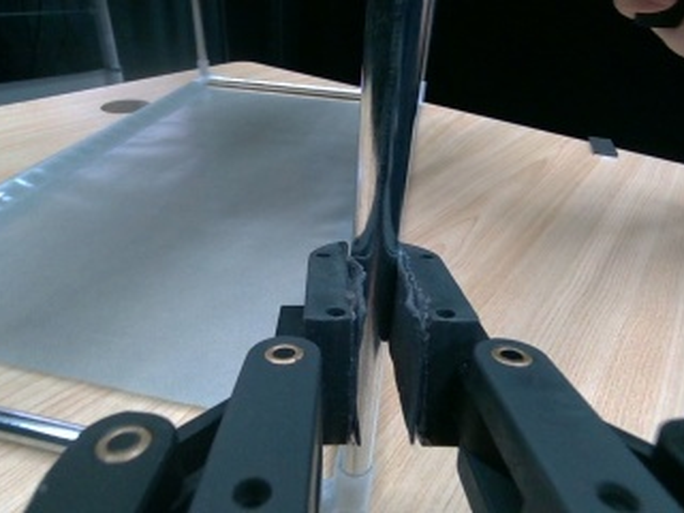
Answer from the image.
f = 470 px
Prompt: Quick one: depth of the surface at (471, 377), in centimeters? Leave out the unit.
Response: 7.3

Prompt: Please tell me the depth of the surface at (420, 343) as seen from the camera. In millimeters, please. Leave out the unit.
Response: 79

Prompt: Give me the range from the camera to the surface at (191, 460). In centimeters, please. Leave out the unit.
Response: 6.3

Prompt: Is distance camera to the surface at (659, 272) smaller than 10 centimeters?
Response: No.

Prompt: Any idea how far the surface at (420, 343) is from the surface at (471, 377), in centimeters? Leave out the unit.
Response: 1.0

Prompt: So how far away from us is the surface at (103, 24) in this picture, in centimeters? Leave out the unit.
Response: 153.2

